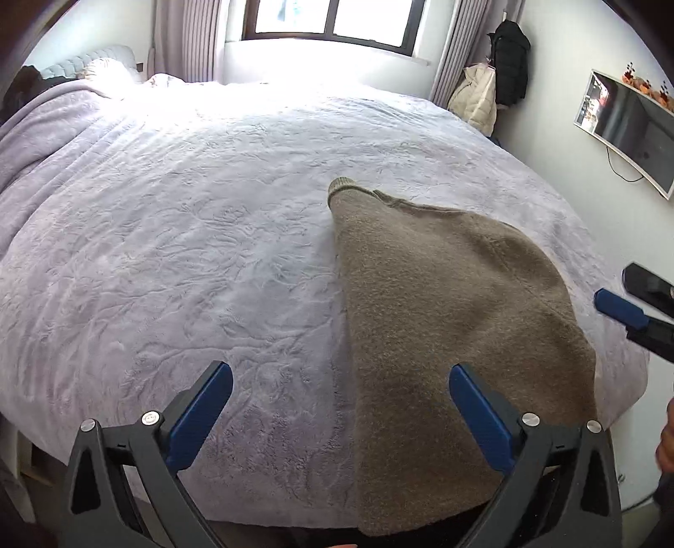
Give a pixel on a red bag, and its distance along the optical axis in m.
Not found.
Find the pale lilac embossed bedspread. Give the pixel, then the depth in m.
x=190, y=236, 0.235 metres
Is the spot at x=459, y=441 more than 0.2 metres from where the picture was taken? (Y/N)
N.
